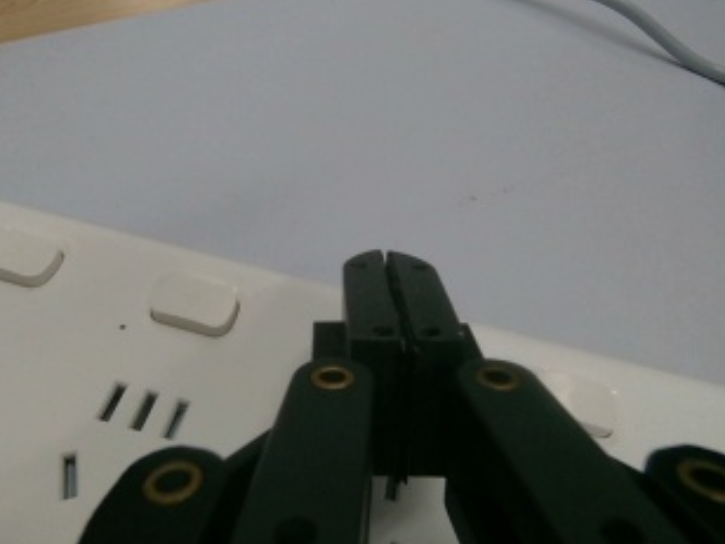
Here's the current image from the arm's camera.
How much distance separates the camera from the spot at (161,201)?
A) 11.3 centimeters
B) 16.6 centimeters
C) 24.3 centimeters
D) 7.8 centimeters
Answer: B
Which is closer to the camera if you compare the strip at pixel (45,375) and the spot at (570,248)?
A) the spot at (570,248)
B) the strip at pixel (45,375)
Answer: B
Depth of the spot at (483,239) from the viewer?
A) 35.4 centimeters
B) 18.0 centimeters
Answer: B
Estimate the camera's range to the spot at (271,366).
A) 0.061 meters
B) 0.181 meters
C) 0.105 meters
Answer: C
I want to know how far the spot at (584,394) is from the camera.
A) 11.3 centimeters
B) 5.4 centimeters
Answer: A
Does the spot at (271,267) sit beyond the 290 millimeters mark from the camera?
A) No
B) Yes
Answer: A
